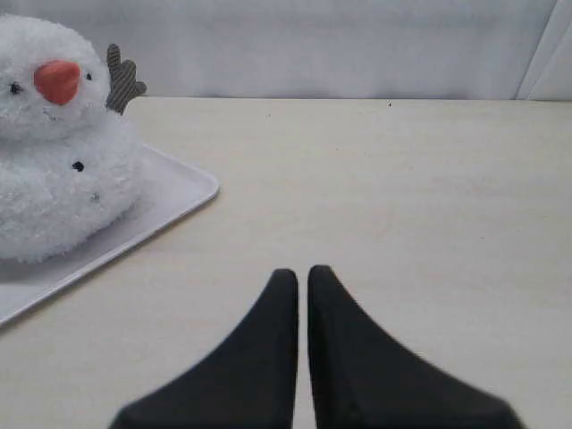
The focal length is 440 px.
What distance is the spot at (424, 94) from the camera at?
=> 699 mm.
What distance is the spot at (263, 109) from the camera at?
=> 662 mm.
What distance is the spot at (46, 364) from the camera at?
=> 304 mm.
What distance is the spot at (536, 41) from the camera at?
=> 650 mm.
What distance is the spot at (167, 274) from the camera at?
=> 374 mm.
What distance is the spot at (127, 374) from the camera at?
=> 298 mm.
